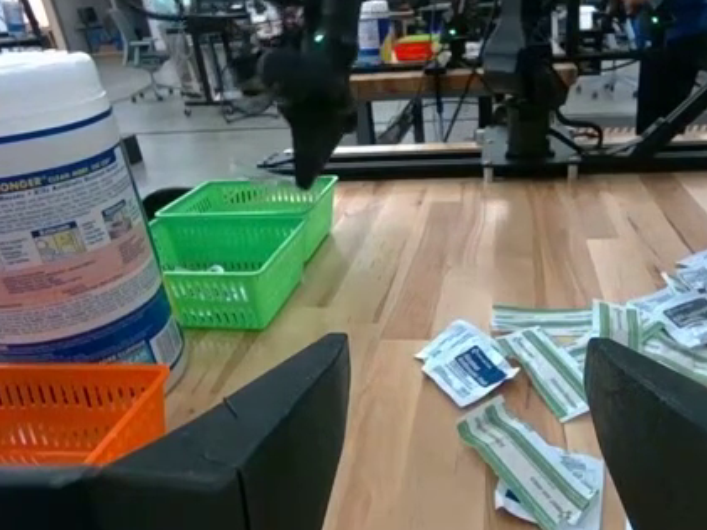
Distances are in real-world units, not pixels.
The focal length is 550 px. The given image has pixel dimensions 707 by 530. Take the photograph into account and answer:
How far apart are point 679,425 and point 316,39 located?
479 mm

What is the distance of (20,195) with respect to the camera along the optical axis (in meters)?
0.300

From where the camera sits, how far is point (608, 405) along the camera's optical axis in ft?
0.294

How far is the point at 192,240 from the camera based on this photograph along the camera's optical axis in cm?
55.0

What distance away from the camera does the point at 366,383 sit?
36.9cm

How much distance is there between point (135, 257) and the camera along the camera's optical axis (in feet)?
1.148

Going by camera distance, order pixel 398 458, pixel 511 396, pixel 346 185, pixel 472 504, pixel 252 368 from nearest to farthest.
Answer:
pixel 472 504, pixel 398 458, pixel 511 396, pixel 252 368, pixel 346 185

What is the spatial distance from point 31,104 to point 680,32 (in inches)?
81.35

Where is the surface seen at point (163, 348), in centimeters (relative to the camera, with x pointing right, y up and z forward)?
(-12.4, -5.5, 37.9)

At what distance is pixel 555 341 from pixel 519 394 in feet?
0.203

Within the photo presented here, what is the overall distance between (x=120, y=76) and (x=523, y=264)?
5.347 metres

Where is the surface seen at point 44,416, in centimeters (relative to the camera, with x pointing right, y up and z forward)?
(-18.1, -9.0, 34.6)

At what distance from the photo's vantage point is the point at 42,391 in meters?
0.339

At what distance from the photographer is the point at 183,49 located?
4.892 metres

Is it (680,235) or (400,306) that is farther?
(680,235)

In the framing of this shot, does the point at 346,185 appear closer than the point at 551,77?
No

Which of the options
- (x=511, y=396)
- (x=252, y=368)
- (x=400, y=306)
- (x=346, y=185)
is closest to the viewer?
(x=511, y=396)

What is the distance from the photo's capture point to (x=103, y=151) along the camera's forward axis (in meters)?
0.325

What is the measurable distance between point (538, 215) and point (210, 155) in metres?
3.570

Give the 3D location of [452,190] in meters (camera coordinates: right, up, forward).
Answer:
(0.130, 0.097, 0.699)

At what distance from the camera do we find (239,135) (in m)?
4.308

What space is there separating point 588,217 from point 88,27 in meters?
5.263

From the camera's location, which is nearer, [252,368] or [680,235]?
[252,368]
